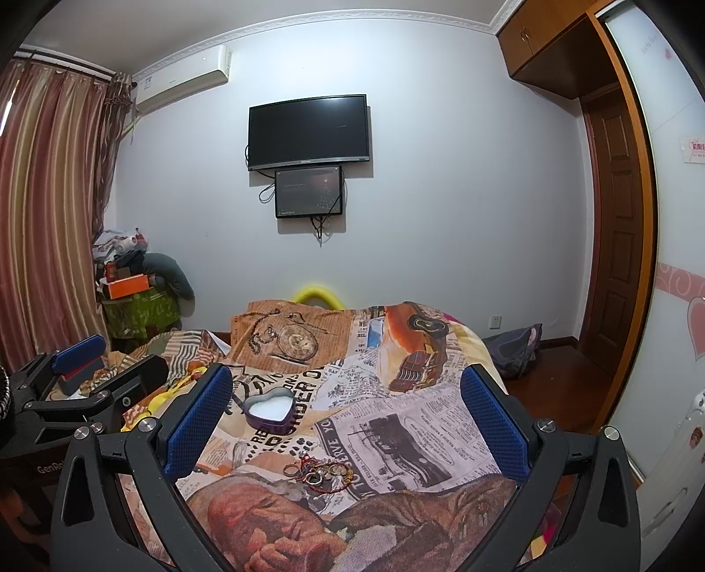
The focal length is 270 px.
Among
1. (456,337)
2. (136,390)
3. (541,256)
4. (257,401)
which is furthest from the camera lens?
(541,256)

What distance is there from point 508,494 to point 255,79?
2190 mm

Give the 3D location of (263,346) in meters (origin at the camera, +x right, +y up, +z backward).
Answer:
(-0.237, -0.166, -0.775)

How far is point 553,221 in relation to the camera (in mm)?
1448

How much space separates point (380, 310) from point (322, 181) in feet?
2.793

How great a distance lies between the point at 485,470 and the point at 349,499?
0.637 feet

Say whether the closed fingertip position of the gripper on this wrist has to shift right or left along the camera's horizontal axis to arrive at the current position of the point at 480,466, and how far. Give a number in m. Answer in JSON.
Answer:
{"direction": "right", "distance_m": 0.193}

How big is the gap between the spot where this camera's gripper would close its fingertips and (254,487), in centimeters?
26.7

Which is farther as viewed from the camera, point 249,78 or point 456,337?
point 249,78

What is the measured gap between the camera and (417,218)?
153.8cm

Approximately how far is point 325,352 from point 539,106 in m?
2.169

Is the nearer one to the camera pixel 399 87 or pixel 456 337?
pixel 456 337

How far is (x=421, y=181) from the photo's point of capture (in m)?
1.480

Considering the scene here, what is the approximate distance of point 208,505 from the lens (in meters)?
0.212

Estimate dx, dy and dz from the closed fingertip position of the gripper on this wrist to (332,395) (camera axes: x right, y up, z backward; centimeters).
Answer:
(-2.4, -17.3, -38.7)

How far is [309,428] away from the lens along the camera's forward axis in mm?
392

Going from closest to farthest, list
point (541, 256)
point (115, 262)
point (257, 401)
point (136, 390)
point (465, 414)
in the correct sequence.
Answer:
1. point (136, 390)
2. point (465, 414)
3. point (257, 401)
4. point (115, 262)
5. point (541, 256)

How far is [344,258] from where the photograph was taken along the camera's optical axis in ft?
5.351

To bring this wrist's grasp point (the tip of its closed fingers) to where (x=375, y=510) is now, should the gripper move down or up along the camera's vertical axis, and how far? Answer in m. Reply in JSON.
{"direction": "down", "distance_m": 0.197}

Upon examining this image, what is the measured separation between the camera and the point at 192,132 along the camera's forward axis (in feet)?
4.826

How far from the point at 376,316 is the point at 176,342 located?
933 millimetres

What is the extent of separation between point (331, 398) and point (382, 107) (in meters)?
1.615

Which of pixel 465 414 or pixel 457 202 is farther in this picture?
pixel 457 202

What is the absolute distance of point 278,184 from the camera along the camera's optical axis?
1.470m

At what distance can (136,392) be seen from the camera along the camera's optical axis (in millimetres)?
99

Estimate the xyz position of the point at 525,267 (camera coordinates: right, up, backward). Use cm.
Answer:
(123.9, 16.1, -155.1)

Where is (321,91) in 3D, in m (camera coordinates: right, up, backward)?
(-0.135, 1.254, -1.370)
